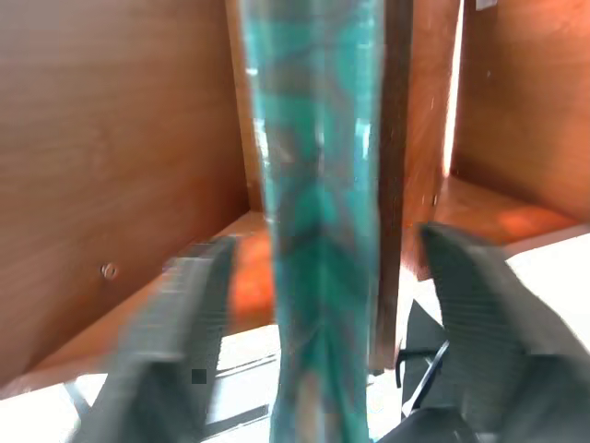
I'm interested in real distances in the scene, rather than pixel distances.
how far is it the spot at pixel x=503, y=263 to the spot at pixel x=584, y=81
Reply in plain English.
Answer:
The vector from the spot at pixel x=503, y=263 to the spot at pixel x=584, y=81 has a length of 23.4 centimetres.
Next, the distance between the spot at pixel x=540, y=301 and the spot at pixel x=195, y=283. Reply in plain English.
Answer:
The vector from the spot at pixel x=540, y=301 to the spot at pixel x=195, y=283 has a length of 6.7 centimetres.
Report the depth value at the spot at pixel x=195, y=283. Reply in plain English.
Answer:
From the lens, the spot at pixel x=195, y=283 is about 7.6 centimetres away.
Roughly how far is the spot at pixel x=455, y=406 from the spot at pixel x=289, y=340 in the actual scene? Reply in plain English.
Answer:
The distance of the spot at pixel x=455, y=406 from the spot at pixel x=289, y=340 is about 5.2 centimetres.
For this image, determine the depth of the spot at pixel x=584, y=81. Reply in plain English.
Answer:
The distance between the lens and the spot at pixel x=584, y=81 is 23.3 centimetres.
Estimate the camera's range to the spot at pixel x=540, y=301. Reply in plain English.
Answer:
Seen from the camera, the spot at pixel x=540, y=301 lies at a depth of 6.8 centimetres.
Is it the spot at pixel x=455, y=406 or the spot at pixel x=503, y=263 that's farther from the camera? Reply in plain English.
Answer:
As for the spot at pixel x=455, y=406 and the spot at pixel x=503, y=263, the farther away is the spot at pixel x=455, y=406.
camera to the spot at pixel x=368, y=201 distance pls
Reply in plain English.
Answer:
From the lens, the spot at pixel x=368, y=201 is about 9.1 centimetres away.
